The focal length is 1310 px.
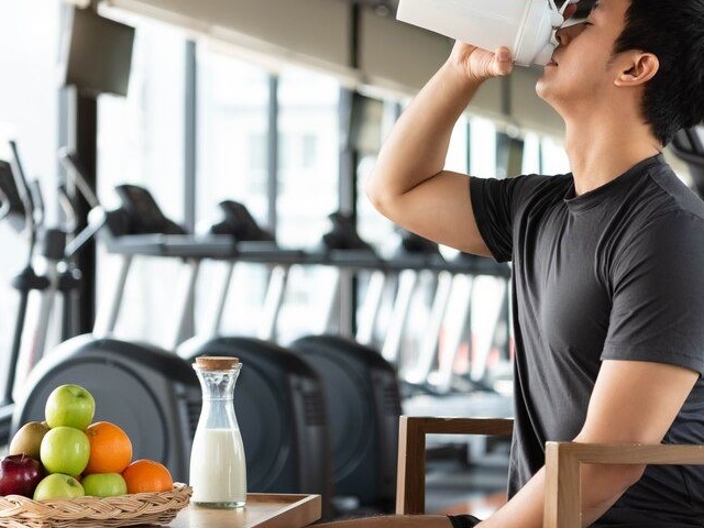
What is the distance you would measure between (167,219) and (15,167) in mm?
752

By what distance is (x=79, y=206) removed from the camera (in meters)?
5.42

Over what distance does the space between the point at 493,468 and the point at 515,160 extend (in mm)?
3451

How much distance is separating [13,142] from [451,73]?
2.71 metres

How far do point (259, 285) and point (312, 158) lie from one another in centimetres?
94

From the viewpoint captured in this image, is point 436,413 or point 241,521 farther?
point 436,413

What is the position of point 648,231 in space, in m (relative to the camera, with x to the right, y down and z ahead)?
(0.35, -0.04, 1.53)

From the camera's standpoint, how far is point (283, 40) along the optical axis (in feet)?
22.6

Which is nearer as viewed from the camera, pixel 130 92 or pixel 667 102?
pixel 667 102

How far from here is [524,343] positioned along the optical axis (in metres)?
1.73

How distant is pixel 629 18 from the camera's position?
5.42 feet

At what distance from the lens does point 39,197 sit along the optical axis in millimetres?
4502

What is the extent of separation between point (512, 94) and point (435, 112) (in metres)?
7.84

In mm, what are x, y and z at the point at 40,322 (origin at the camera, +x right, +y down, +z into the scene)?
(-1082, 204, 4539)

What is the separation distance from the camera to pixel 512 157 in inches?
367

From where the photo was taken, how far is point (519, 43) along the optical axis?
1644mm

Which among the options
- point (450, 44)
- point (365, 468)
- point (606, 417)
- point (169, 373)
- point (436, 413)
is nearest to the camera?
point (606, 417)

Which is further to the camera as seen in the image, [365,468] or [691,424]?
[365,468]

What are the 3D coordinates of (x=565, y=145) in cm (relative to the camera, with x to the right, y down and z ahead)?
(29, -16, 176)

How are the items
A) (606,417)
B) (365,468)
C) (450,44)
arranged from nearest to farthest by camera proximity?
(606,417)
(365,468)
(450,44)

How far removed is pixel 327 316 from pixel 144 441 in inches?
144

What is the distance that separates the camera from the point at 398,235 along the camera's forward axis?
6.98 meters

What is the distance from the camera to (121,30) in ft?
16.4
